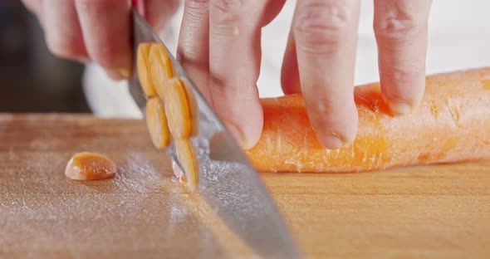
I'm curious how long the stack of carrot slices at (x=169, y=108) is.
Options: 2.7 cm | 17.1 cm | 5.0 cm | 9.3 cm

5.0 cm

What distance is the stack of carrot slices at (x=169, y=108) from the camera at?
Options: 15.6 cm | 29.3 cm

29.3 cm

